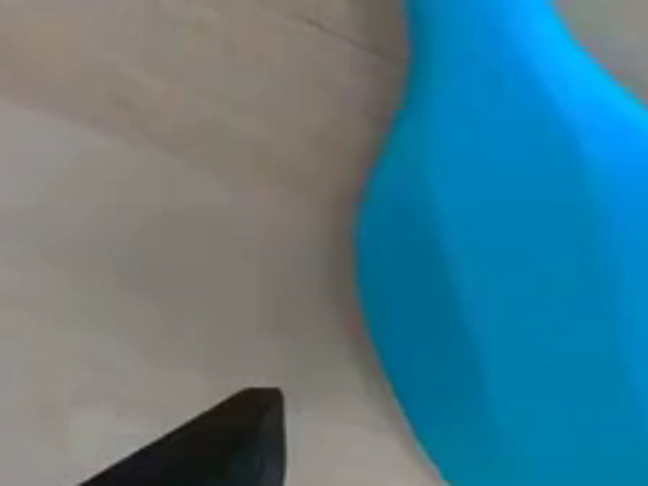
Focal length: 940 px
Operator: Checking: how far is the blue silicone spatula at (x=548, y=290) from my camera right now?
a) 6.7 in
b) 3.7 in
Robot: b)
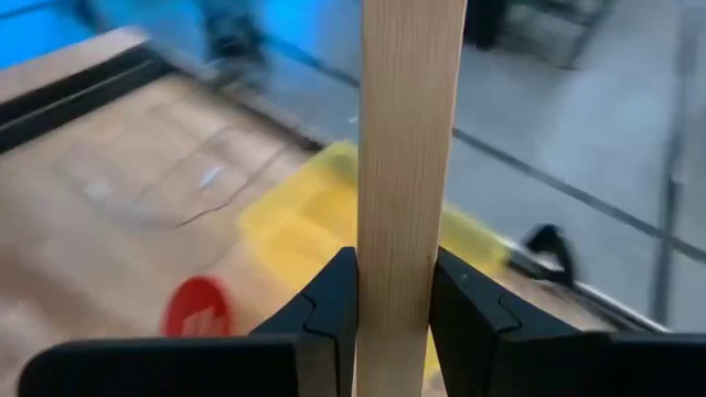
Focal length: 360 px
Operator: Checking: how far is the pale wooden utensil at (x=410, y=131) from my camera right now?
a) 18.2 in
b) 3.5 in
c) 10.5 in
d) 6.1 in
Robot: b)
